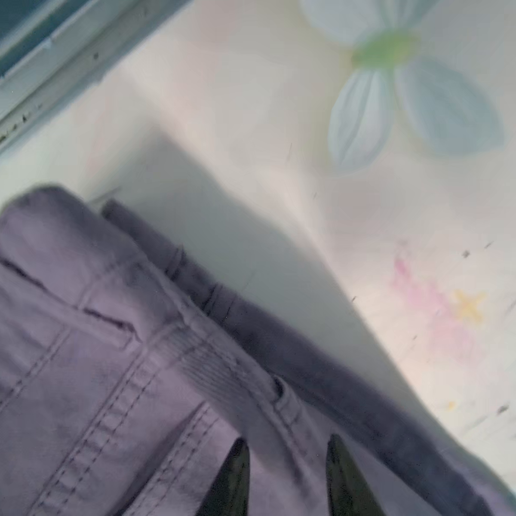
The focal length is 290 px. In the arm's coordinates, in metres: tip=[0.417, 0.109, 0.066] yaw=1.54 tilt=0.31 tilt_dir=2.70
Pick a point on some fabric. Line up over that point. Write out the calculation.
Fabric: at (104, 370)
Spot straight below the gripper: (272, 357)
Gap right in the picture ≈ -0.069 m
Gap up in the picture ≈ 0.010 m, after correcting for the viewing angle (in raw pixels, the point is below the landing spot)
Picture right, in the arm's axes = (cos(yaw), sin(yaw)) = (cos(1.54), sin(1.54)) = (0.031, 1.000)
Picture up, in the arm's axes = (-sin(yaw), cos(yaw)) = (-1.000, 0.031)
Move = gap right * picture right + gap up * picture up = -0.069 * (0.031, 1.000) + 0.010 * (-1.000, 0.031) = (-0.012, -0.069) m
Target = tip + move = (0.417, 0.109) + (-0.012, -0.069) = (0.405, 0.040) m
Length of the move = sqrt((-0.012)^2 + (-0.069)^2) = 0.070 m
Already lined up (within 0.02 m)? 0.070 >= 0.02, so no
